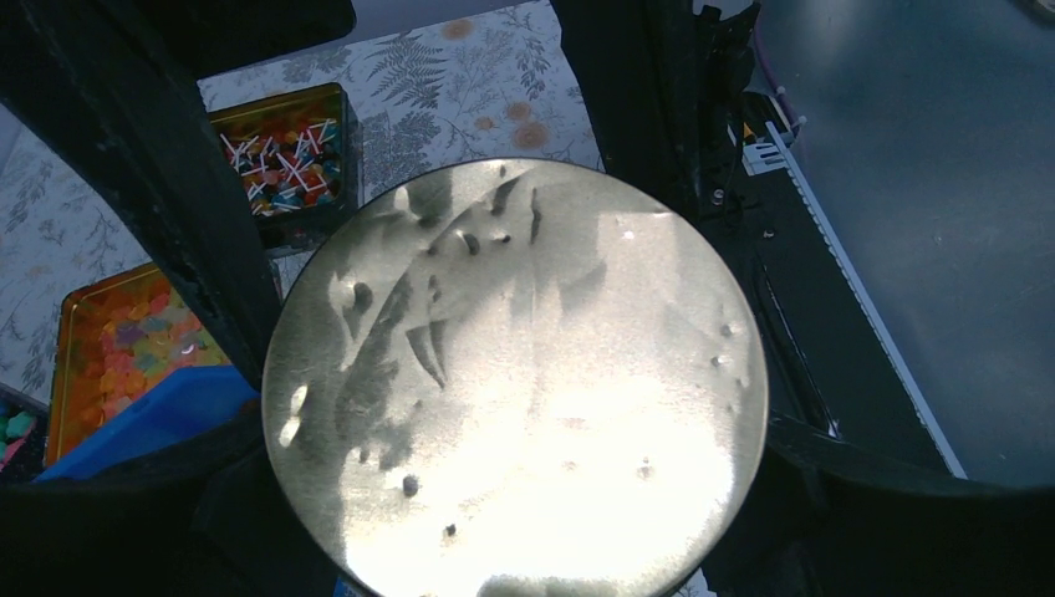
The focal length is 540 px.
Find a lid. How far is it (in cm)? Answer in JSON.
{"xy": [514, 372], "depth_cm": 8.5}
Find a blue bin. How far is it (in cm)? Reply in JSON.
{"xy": [195, 401], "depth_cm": 35.8}
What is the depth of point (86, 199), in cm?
60.6
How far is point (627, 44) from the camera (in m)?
0.10
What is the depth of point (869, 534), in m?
0.06
